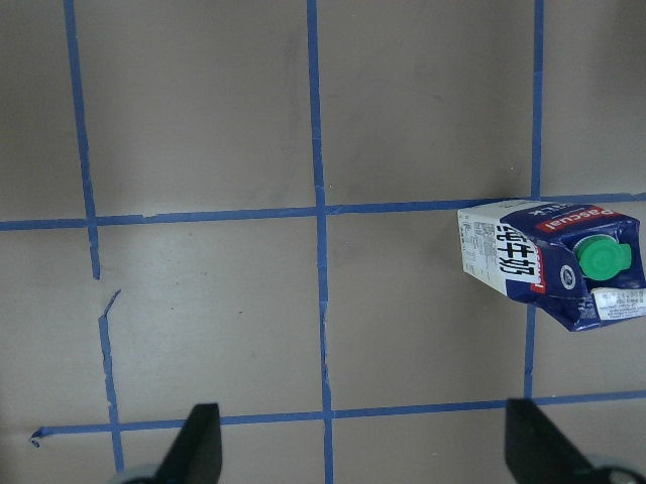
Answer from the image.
Give me the depth of the surface at (335,406). -> 21.5 inches
I'd like the distance from the camera to the surface at (510,287). -> 16.1 inches
How much distance separates the camera from the surface at (311,287)? -> 20.6 inches
Let me check the distance from the surface at (22,379) to the surface at (18,96). -> 12.3 inches
Which is farther from the spot the photo was taken from, the surface at (18,96) or the surface at (563,411)? -> the surface at (563,411)
For this image, determine the depth of the surface at (22,379). -> 20.7 inches
